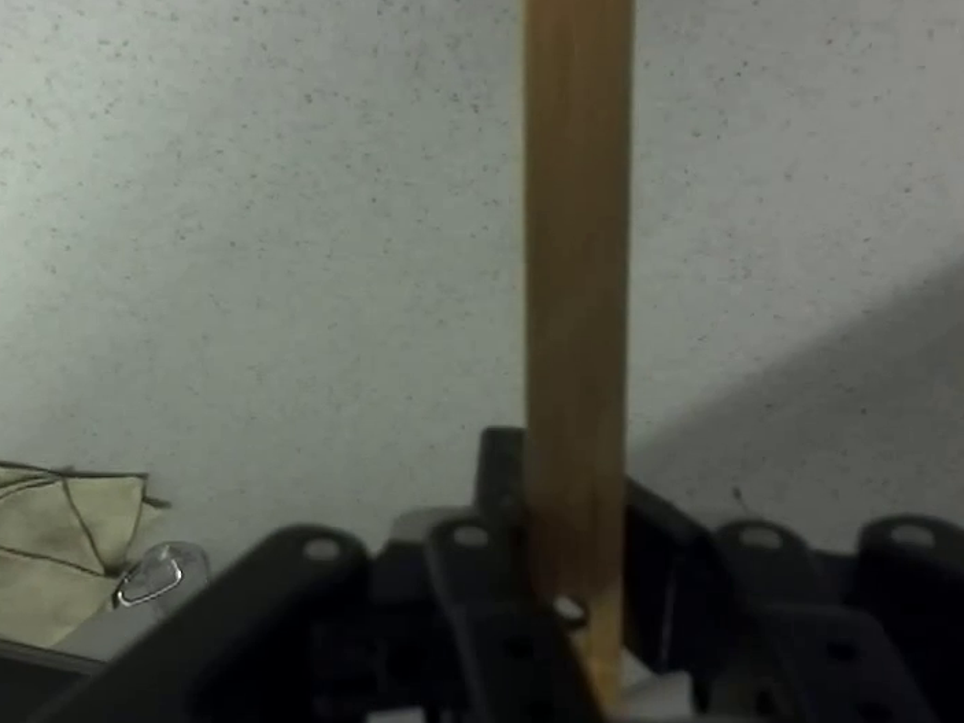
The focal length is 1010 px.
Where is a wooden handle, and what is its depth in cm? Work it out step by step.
Position in the image: (561, 30)
Edges: (525, 288), (625, 288)
Apparent span = 625 − 525 = 100 px
Real span ≈ 1.2 cm
Distance from the camera = focal length × real span ÷ apparent span = 1010 × 1.2 ÷ 100 = 12.1 cm
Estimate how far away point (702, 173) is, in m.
0.394
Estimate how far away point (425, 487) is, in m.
0.576
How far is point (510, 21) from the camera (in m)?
0.332
